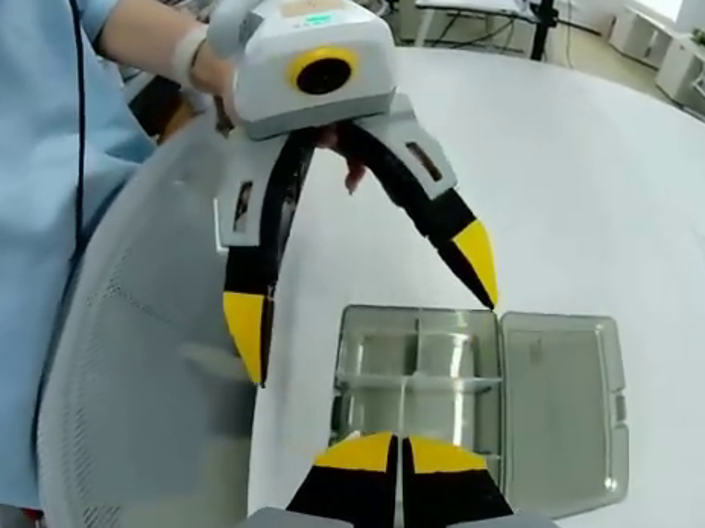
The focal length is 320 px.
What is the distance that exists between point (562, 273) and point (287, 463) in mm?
315

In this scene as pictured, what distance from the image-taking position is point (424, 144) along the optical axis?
6.63 inches

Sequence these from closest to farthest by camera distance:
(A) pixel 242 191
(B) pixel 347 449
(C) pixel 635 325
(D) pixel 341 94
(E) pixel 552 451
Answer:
(B) pixel 347 449 < (D) pixel 341 94 < (A) pixel 242 191 < (E) pixel 552 451 < (C) pixel 635 325

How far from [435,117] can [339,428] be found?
0.421 meters

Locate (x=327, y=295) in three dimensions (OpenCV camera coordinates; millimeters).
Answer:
(-24, 29, 302)

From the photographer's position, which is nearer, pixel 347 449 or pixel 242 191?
pixel 347 449

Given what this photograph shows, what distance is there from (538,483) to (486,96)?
0.540 m

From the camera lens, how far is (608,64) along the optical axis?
2064mm

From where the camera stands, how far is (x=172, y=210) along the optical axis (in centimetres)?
25.1

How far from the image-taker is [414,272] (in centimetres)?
30.1

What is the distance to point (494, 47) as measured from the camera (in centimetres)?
178.0

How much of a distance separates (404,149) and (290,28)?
0.299 feet

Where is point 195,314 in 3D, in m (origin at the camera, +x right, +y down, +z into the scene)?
(-0.146, 0.043, 0.269)

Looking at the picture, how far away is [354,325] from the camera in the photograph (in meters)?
0.242

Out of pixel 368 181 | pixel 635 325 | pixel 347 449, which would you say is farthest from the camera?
pixel 368 181

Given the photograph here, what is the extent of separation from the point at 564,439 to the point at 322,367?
0.209 metres

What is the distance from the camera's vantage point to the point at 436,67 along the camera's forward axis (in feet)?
1.726

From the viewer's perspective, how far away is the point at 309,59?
0.107 meters

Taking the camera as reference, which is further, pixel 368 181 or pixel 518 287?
pixel 368 181

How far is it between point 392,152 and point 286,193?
0.201ft

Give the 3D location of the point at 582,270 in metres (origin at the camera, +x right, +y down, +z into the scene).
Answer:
(0.237, 0.002, 0.273)

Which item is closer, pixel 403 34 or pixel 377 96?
pixel 377 96

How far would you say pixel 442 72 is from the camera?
20.17 inches
